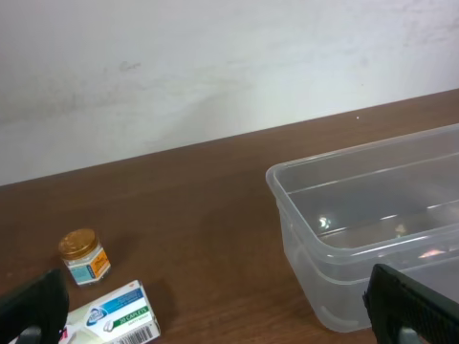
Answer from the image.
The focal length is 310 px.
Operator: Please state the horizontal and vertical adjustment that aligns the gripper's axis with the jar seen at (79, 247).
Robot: Left: 143 millimeters and down: 135 millimeters
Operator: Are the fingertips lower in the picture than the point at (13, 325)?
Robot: No
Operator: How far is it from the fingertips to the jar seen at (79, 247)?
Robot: 265 millimeters
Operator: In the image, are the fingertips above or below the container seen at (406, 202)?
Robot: Below
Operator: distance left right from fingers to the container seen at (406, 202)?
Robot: Right: 210 millimeters
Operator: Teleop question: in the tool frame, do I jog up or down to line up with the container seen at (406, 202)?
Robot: Down
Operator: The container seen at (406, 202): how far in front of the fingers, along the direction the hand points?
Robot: 227 millimeters
